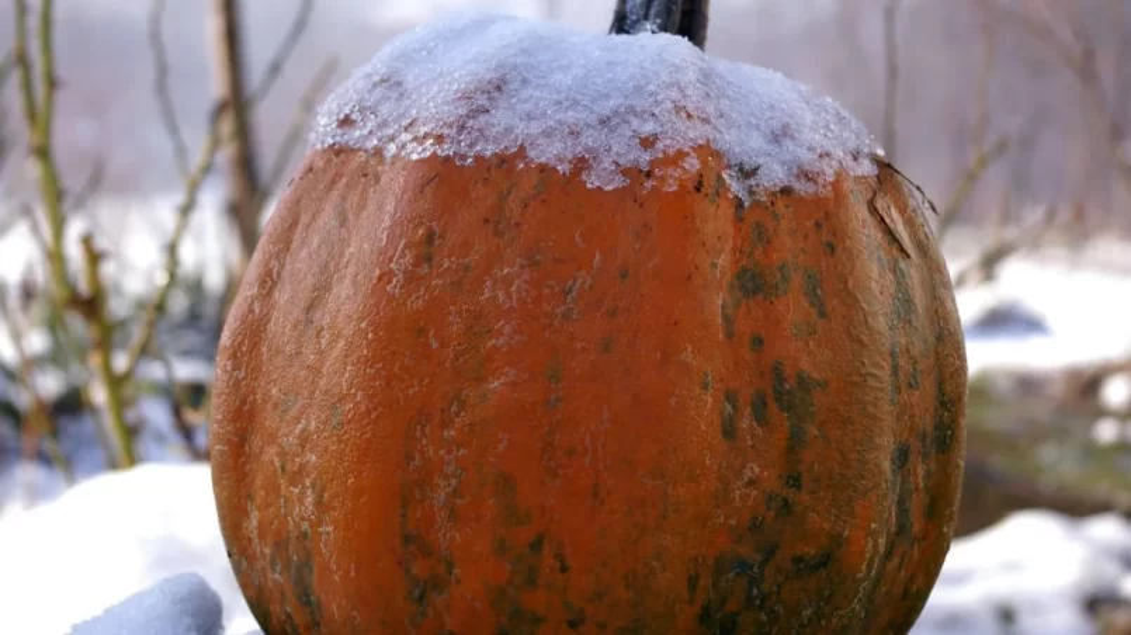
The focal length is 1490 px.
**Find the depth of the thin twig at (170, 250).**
0.817 m

